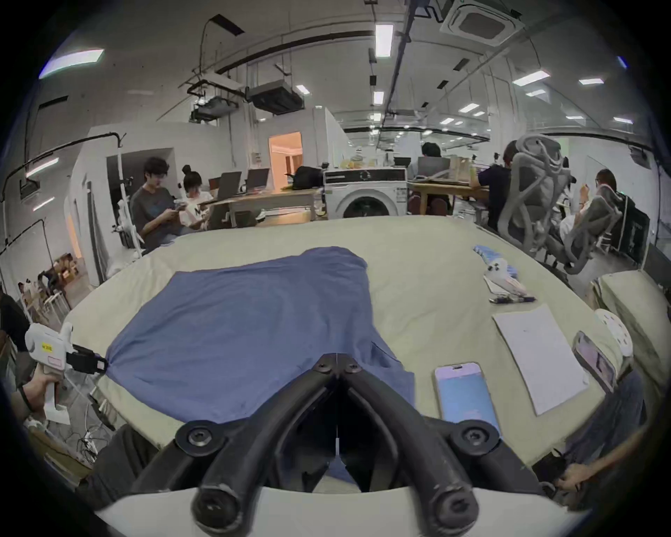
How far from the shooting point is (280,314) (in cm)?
37.2

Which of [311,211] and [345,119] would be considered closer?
[311,211]

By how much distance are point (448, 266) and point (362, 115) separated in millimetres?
7200

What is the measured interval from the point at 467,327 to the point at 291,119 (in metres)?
6.452

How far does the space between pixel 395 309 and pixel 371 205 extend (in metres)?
1.175

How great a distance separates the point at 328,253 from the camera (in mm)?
539

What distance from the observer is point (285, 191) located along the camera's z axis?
51.74 inches

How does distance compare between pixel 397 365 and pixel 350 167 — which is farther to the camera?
pixel 350 167

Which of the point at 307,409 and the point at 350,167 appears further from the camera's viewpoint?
the point at 350,167

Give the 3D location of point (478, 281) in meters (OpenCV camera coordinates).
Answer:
(0.347, 0.031, 0.401)

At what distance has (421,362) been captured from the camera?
0.244 meters

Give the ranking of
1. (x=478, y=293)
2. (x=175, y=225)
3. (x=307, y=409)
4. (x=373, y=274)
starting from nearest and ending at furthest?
1. (x=307, y=409)
2. (x=478, y=293)
3. (x=373, y=274)
4. (x=175, y=225)

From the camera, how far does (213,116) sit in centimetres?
387.7

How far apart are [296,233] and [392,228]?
1.434 ft

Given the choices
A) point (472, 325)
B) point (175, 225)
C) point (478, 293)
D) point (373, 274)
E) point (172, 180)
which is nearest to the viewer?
point (472, 325)

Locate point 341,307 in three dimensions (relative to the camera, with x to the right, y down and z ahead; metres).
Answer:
(0.012, 0.073, 0.373)

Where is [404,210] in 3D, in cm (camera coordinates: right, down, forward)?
(49.1, -41.7, 132.2)

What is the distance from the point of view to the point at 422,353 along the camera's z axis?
25.8 cm

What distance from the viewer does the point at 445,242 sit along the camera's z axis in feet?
2.138

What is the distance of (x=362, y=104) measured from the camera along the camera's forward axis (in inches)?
198.01

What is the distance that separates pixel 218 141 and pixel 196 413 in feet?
21.206

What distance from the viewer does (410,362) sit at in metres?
0.249

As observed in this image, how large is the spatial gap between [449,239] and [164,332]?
91.4cm
